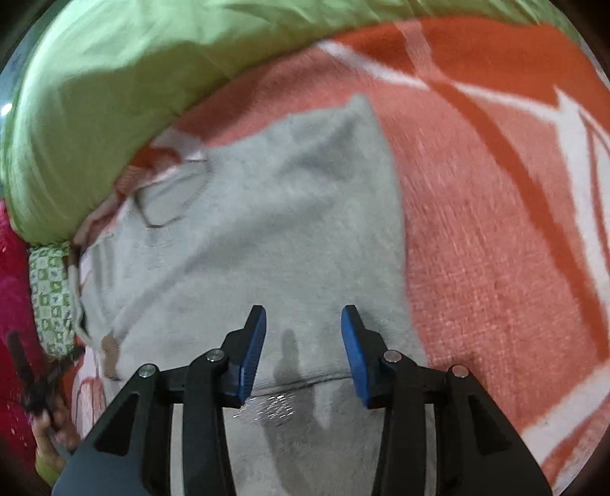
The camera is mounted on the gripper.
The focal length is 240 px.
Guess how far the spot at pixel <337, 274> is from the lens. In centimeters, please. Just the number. 14.3
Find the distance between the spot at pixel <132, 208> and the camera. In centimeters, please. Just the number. 30.9
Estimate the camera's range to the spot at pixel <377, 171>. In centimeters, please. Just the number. 14.5
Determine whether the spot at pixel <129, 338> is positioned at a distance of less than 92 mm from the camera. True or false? False
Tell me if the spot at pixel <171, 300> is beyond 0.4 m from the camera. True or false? False
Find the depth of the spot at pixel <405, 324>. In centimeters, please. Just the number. 11.7
